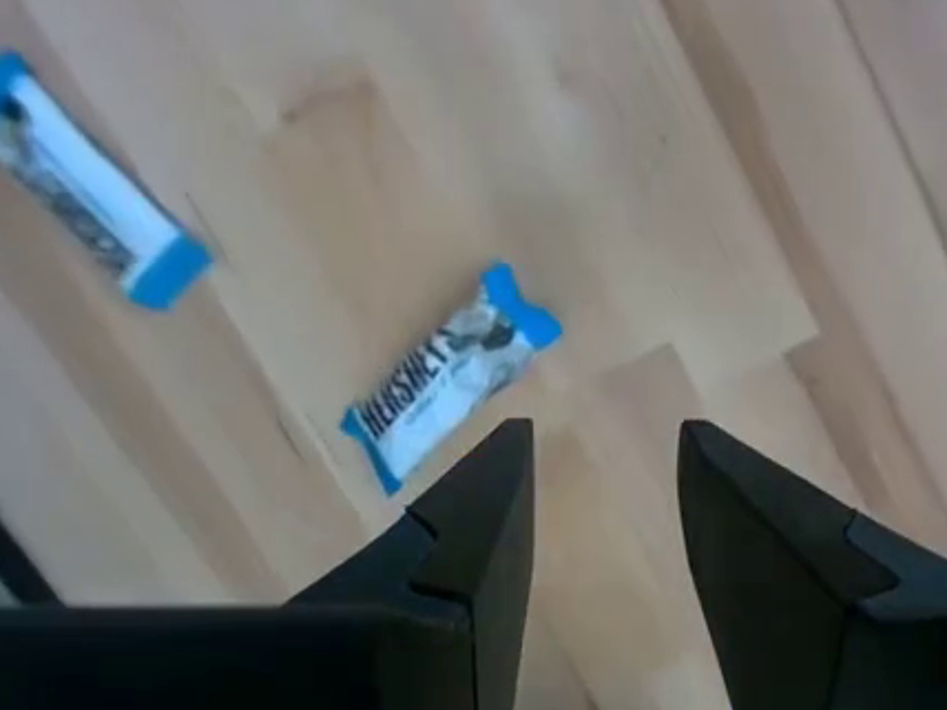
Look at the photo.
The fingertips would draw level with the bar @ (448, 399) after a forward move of 0.123 m.
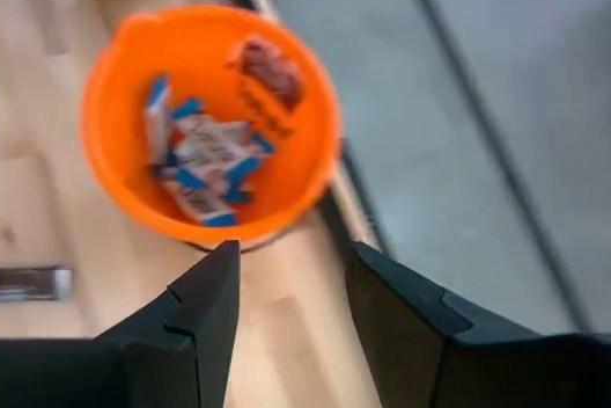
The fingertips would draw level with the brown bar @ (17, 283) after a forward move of 0.175 m.
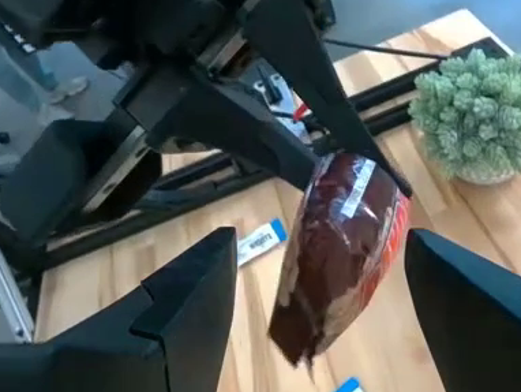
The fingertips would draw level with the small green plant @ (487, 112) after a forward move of 0.334 m.
